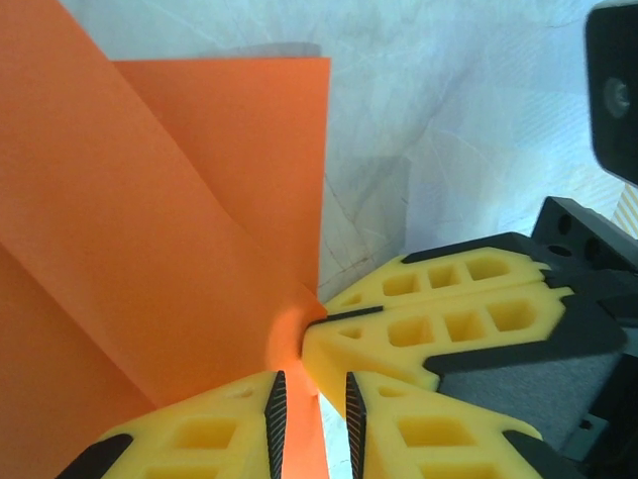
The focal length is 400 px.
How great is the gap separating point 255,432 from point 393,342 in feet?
0.155

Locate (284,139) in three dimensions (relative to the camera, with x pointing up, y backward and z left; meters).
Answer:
(0.021, -0.084, 0.007)

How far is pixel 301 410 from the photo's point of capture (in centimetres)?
11.7

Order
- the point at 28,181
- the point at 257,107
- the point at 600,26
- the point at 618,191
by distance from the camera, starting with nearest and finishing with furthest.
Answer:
the point at 28,181 → the point at 257,107 → the point at 600,26 → the point at 618,191

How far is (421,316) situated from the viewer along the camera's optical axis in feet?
0.326

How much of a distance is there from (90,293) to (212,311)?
0.084ft

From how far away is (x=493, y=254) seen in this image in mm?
114

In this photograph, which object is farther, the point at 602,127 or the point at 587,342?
the point at 602,127

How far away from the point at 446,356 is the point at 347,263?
0.041 metres

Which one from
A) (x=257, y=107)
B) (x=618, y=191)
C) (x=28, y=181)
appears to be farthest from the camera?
(x=618, y=191)

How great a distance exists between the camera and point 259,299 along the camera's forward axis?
0.092 metres

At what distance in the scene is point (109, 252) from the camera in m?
0.061

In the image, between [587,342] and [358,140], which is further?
[358,140]

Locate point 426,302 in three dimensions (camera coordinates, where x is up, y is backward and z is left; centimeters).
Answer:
(-1.6, -10.3, -2.8)

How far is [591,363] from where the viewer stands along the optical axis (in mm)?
77

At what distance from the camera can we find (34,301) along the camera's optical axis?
0.056 m

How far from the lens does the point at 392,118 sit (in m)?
0.108

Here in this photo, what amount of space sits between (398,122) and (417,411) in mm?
75

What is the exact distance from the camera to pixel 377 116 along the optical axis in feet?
0.340

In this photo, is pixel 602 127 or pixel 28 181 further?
pixel 602 127

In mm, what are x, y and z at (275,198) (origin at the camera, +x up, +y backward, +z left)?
(9, -88, 10)

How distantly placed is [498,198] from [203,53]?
0.159m

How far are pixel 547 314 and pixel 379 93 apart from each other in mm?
66
